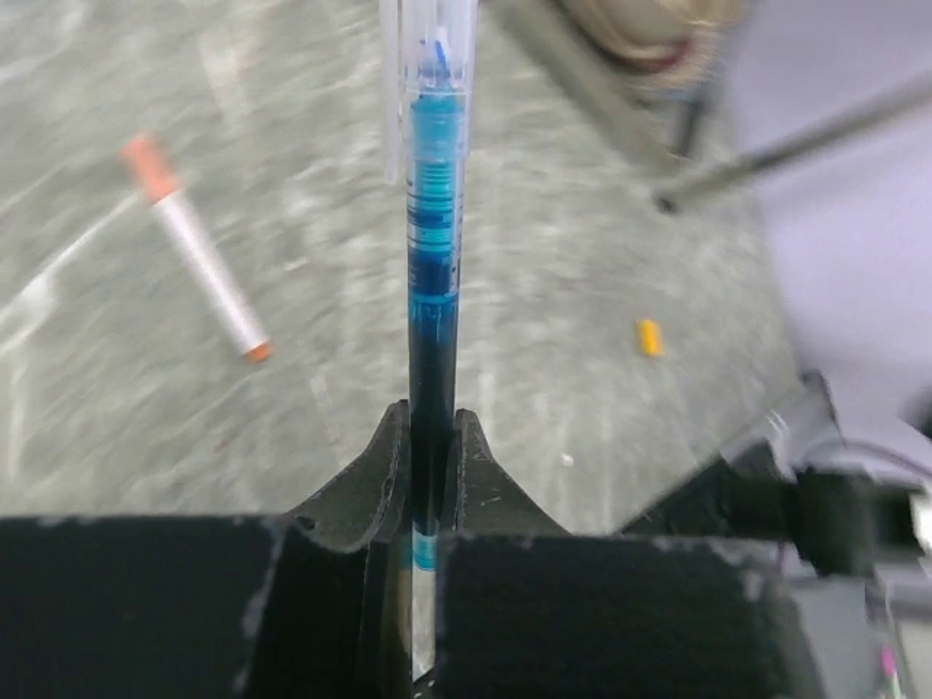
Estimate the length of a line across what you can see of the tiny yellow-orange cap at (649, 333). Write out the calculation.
Actual size ≈ 3.3 cm
Edges: (648, 319), (652, 355)
Size in the image = √((652 - 648)² + (355 - 319)²) = 36 px
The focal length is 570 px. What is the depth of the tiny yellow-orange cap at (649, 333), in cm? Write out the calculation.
Depth = focal length · actual size / size in the image = 570 · 3.3 / 36 = 52.2 cm
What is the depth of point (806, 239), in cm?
69.9
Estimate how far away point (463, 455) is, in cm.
10.6
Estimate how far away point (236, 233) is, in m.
0.308
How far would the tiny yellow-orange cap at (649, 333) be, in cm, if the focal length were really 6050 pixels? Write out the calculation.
Depth = focal length · actual size / size in the image = 6050 · 3.3 / 36 = 554.6 cm
